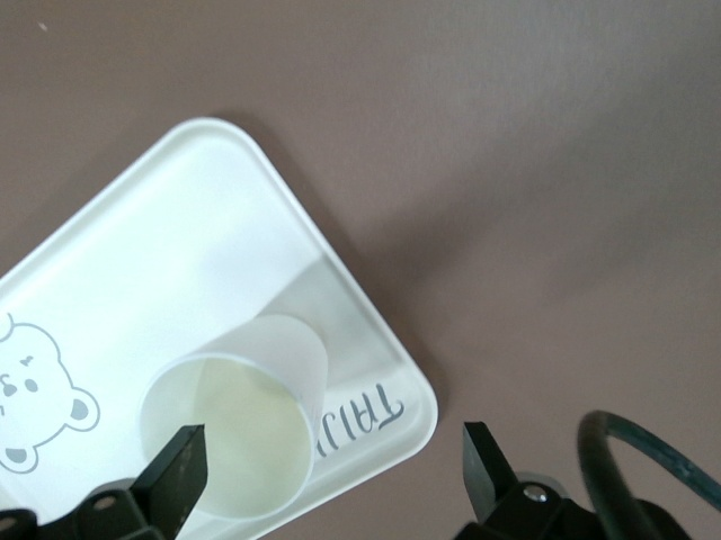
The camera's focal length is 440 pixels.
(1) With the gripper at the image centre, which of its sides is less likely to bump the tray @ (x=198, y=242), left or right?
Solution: right
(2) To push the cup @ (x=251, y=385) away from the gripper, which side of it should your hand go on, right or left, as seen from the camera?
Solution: right
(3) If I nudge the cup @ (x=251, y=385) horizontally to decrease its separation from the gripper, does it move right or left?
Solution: right
